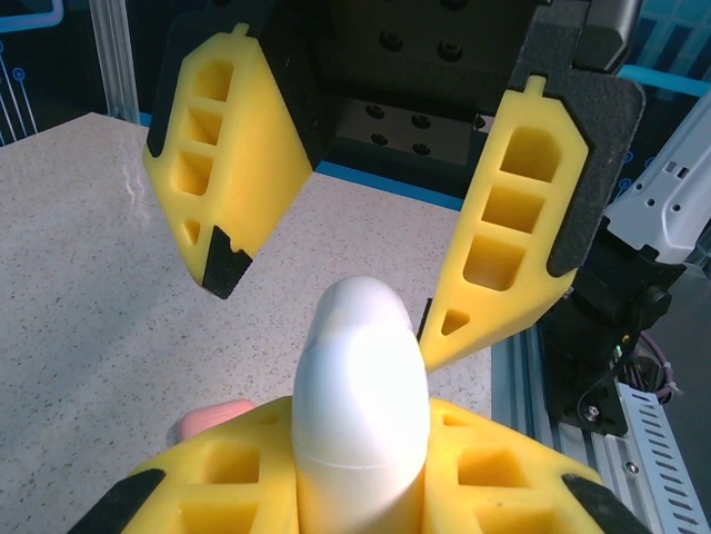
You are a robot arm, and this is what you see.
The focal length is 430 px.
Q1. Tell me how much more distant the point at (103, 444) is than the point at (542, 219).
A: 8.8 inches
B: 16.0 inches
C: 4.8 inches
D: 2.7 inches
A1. A

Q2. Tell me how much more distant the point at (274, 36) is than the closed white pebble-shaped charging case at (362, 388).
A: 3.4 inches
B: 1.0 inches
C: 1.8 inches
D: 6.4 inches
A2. C

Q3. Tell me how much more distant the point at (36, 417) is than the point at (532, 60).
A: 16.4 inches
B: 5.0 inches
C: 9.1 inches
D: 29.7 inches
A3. C

